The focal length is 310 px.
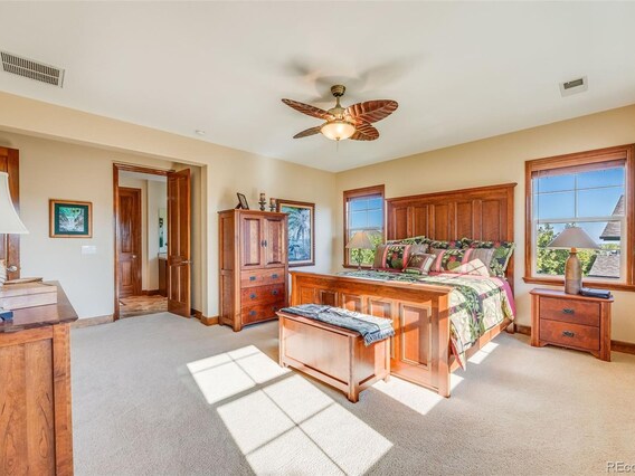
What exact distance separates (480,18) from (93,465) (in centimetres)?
360

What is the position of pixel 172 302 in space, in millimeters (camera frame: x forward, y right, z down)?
(5285, -2460, 1094)

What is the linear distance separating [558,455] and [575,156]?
11.2 feet

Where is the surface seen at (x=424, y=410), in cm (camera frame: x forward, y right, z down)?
(223, 77, 125)

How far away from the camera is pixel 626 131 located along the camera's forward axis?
133 inches

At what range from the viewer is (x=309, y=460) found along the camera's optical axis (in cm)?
175

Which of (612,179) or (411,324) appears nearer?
(411,324)

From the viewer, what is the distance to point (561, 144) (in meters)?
3.79

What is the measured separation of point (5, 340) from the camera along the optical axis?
1212mm

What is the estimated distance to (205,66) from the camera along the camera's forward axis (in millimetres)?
2624

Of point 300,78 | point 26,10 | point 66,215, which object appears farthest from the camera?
point 66,215

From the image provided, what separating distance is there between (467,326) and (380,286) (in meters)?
0.81

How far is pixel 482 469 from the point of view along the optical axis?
5.47 feet

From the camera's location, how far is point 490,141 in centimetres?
438

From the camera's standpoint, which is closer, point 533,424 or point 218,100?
point 533,424

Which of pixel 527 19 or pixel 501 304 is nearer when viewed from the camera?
pixel 527 19

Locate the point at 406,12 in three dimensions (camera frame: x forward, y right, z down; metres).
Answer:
(1.99, 0.57, -1.45)

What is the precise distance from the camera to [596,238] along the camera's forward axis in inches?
143

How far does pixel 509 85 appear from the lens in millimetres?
2922

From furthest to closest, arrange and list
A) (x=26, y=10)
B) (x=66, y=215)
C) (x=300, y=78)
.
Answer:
(x=66, y=215) → (x=300, y=78) → (x=26, y=10)

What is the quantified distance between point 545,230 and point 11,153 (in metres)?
6.83

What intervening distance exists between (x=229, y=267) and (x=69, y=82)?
2.66m

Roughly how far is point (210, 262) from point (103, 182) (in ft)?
6.55
